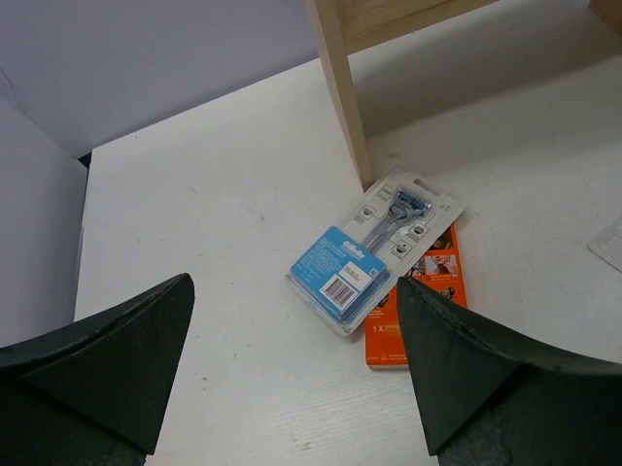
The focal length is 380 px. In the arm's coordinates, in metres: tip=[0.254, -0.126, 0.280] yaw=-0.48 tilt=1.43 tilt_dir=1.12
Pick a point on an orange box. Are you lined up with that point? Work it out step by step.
Orange box: at (386, 342)
Where the gripper would land if it went straight down: (375, 392)
Gap right in the image ≈ 0.016 m
Gap up in the image ≈ 0.041 m
Image right, in the arm's axes = (cos(yaw), sin(yaw)) = (cos(-0.48), sin(-0.48)) = (0.887, -0.462)
Image up, in the arm's axes = (-sin(yaw), cos(yaw)) = (0.462, 0.887)
Move = gap right * image right + gap up * image up = 0.016 * (0.887, -0.462) + 0.041 * (0.462, 0.887) = (0.033, 0.029) m
Target = tip + move = (0.254, -0.126) + (0.033, 0.029) = (0.287, -0.097) m
Distance to move = sqrt(0.033^2 + 0.029^2) = 0.044 m
Lined up (within 0.02 m)? 0.044 >= 0.02, so no
